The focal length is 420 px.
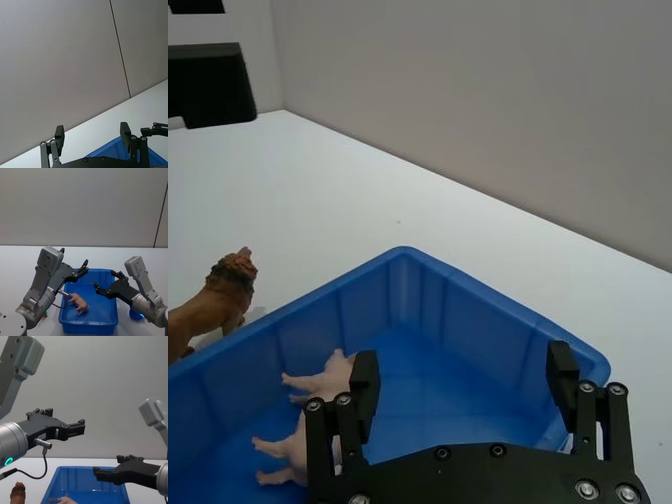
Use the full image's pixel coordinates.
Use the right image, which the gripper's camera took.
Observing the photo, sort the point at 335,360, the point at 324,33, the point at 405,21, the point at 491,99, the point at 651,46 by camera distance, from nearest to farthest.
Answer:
the point at 335,360 < the point at 651,46 < the point at 491,99 < the point at 405,21 < the point at 324,33

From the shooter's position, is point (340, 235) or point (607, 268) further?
point (340, 235)

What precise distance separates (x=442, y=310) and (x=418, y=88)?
1.216 ft

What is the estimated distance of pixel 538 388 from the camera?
0.28 m

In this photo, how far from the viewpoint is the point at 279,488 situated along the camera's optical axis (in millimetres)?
240

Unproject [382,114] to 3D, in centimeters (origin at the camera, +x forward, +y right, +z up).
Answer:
(63.9, -5.6, 21.0)

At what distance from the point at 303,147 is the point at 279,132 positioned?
0.07m

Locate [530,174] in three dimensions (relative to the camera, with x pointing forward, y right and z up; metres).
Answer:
(0.510, 0.138, 0.097)

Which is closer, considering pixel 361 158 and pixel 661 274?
pixel 661 274

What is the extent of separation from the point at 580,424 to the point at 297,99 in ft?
2.53

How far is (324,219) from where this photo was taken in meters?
0.50

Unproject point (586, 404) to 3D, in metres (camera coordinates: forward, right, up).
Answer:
(0.142, 0.059, -0.054)

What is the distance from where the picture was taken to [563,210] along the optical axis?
19.66 inches

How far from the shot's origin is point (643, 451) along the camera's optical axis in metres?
0.27

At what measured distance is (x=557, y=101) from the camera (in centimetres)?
44.9

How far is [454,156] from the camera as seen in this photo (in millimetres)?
578

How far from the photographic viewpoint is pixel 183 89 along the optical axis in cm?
11.2

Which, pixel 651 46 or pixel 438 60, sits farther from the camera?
pixel 438 60

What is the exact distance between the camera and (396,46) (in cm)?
56.6

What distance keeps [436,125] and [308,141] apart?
0.23 m

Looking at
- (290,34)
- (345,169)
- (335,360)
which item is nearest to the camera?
(335,360)

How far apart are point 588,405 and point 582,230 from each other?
0.39 meters

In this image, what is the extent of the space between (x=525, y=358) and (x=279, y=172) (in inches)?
17.89
